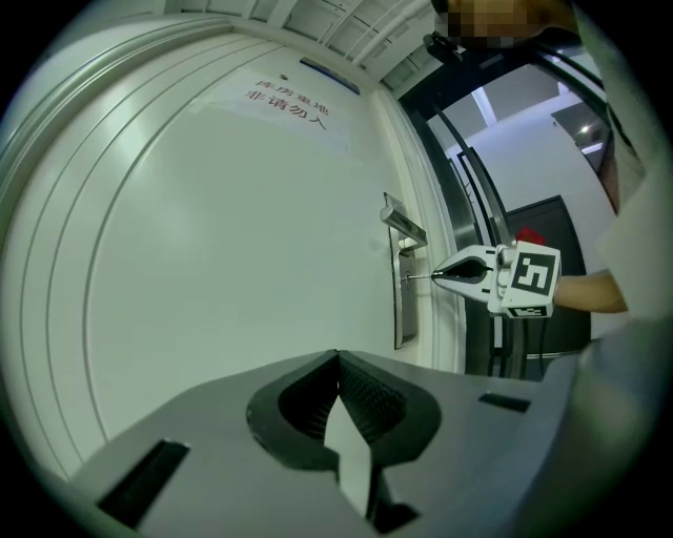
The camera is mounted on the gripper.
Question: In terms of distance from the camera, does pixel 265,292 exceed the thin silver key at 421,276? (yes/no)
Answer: no

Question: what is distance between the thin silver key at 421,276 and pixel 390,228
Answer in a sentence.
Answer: I get 0.125 m.

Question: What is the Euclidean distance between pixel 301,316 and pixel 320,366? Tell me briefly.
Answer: Roughly 0.107 m.

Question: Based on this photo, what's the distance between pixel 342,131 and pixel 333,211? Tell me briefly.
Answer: Looks like 0.259 m.

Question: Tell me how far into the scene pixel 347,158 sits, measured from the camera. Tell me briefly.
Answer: Around 0.303 m.

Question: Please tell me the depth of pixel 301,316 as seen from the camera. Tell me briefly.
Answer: Around 0.185 m.

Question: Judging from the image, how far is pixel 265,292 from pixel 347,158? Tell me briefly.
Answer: Straight line: 0.318 m.

